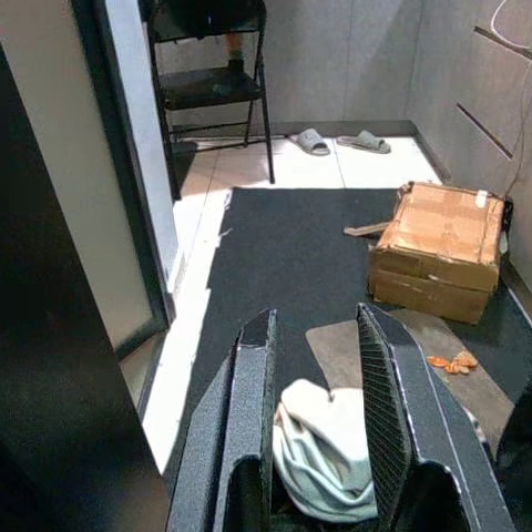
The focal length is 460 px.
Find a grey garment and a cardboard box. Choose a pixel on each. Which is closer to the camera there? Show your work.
Grey garment: pixel (324, 454), depth ≈ 36.1 cm
Cardboard box: pixel (439, 249), depth ≈ 109.4 cm
Compare the depths: 36.1 < 109.4
Answer: grey garment
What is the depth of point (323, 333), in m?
1.142
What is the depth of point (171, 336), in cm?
114.3
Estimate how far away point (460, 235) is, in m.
1.132
